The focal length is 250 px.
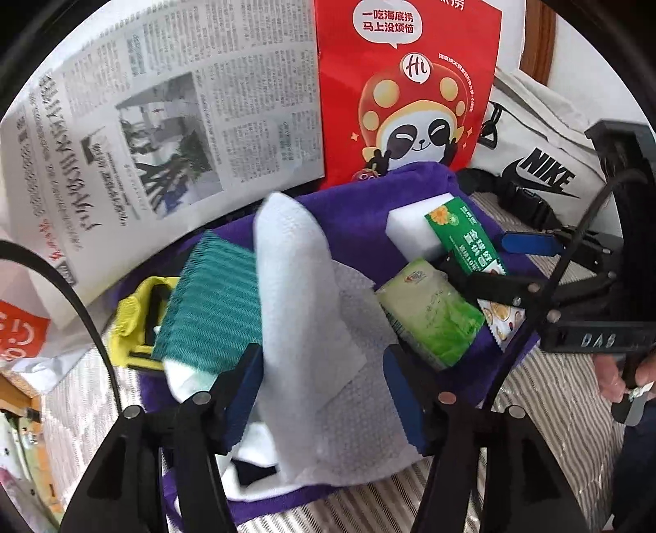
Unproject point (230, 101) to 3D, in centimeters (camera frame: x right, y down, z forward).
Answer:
(-6.7, -13.2, 13.7)

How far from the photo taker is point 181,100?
118 millimetres

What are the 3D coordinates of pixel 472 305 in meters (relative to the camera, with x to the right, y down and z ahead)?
(0.114, 0.016, 0.168)

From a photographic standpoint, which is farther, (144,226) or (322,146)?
(322,146)

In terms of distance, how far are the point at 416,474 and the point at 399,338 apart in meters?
0.10

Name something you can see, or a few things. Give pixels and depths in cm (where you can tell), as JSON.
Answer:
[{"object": "teal striped cloth", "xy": [213, 303]}, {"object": "white wipe cloth", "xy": [295, 267], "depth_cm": 13.0}, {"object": "newspaper", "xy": [163, 122], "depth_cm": 12.3}]

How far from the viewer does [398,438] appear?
116mm

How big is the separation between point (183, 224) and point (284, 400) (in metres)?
0.16

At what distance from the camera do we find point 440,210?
0.648 feet

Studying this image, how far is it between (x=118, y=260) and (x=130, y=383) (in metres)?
0.11

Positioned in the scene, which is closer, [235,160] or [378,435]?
[378,435]

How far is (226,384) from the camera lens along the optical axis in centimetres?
8.1

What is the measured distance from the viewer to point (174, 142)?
5.41 inches

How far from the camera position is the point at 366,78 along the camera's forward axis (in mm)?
160

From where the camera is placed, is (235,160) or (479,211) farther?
(479,211)

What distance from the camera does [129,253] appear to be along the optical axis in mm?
149

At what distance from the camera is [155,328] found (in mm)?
134

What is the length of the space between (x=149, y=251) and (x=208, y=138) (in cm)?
9.8
